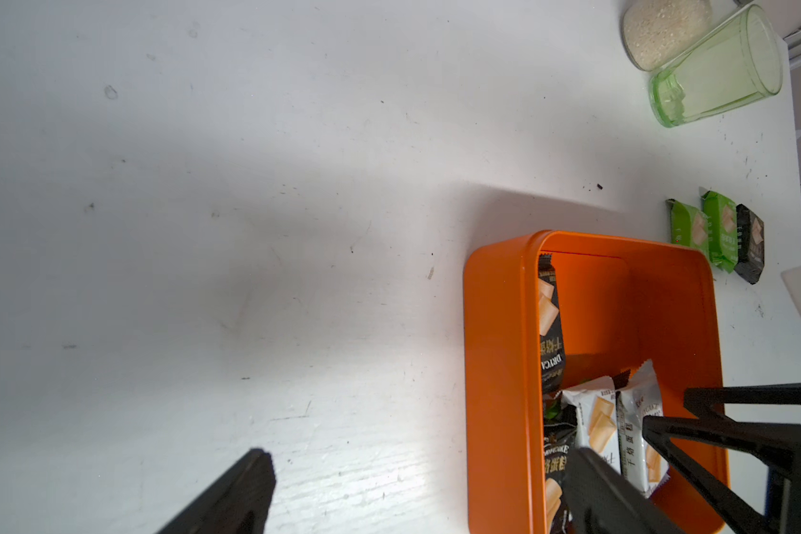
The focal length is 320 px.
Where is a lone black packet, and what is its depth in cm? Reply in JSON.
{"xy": [750, 242], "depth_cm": 37.6}
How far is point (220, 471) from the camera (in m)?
0.144
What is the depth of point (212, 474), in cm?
14.2
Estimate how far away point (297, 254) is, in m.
0.165
